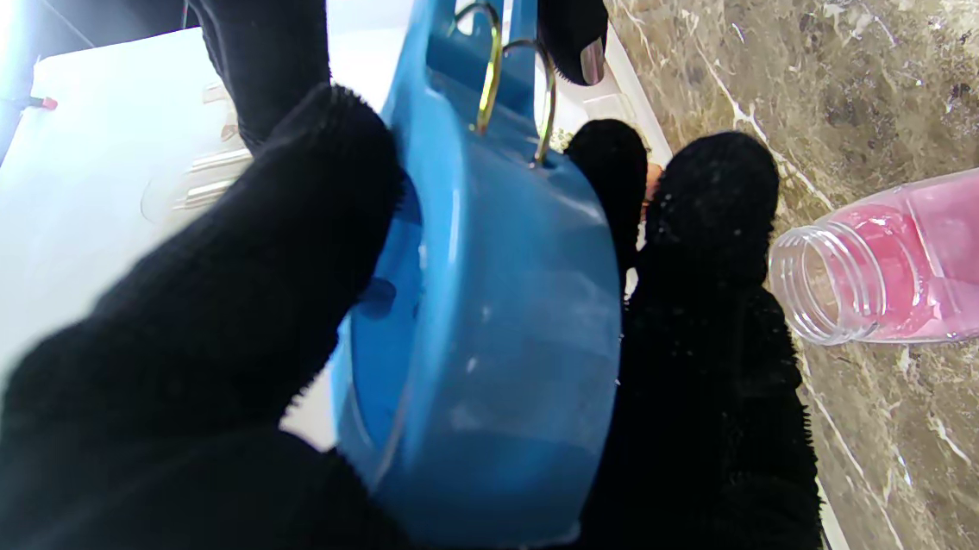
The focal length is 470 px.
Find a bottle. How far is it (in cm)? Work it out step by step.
Location: (913, 269)
Edges: (899, 186), (935, 341)
Apparent size = √((935 - 899)² + (341 - 186)²) = 159 px
Physical size ≈ 5.5 cm
Depth = focal length × physical size / apparent size = 470 × 5.5 / 159 = 16.3 cm
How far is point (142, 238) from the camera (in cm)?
75.7
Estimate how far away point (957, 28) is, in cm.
22.8
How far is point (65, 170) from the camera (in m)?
0.864
